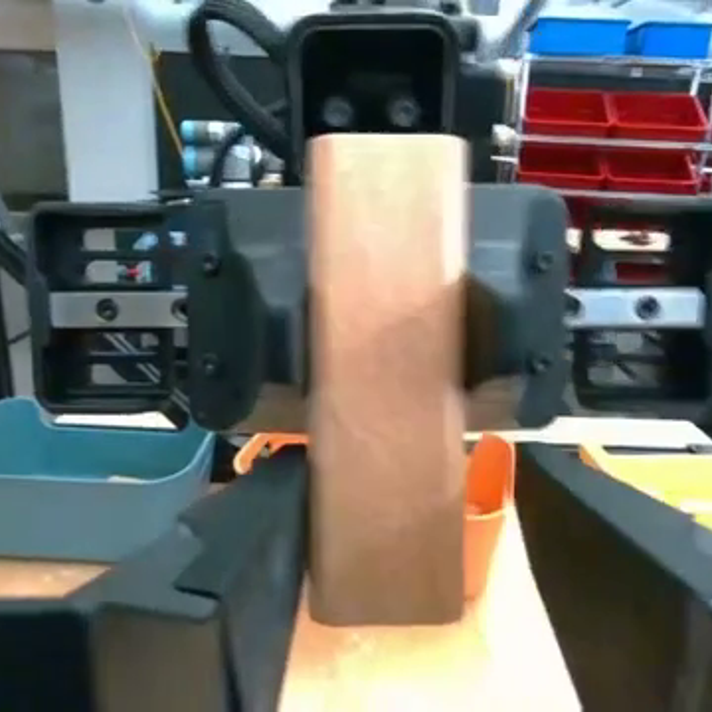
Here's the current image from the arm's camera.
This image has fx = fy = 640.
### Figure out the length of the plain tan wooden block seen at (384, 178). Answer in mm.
About 77mm

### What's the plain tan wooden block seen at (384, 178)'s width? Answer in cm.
About 2.3cm

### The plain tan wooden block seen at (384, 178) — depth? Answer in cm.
About 9.8cm

